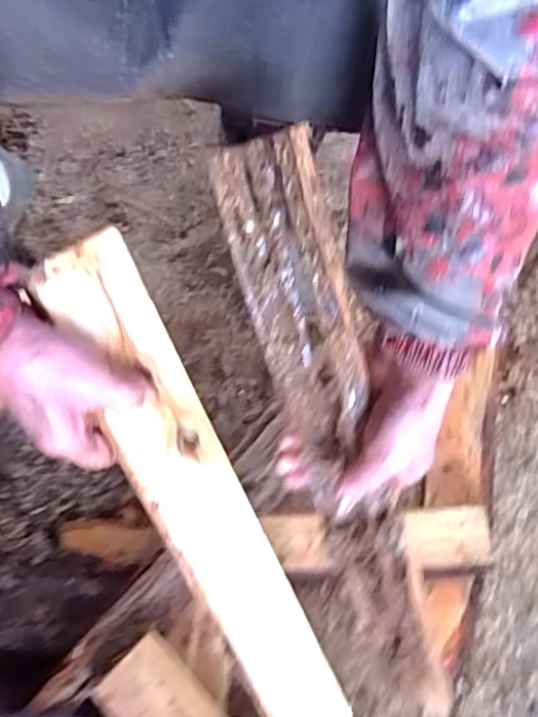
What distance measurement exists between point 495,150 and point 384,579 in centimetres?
32.9

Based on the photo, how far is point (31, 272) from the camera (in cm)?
34.4

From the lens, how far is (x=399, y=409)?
0.398 m

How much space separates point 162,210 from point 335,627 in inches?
22.30

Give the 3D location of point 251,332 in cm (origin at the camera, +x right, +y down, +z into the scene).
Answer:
(-2.7, -3.1, 73.4)

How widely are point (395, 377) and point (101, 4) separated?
12.16 inches

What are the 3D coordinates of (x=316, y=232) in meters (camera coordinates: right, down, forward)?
(0.027, -0.078, 0.370)

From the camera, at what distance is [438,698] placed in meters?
0.528

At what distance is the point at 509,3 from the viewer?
274mm

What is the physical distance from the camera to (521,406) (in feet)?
2.337

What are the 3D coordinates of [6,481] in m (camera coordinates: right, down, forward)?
(-0.302, 0.141, 0.639)

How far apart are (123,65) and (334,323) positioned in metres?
0.221

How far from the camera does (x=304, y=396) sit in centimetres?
44.7

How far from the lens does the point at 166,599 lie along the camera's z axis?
1.863ft

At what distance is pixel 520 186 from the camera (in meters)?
0.331

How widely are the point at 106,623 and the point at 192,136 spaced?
672mm

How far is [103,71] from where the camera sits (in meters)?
0.387
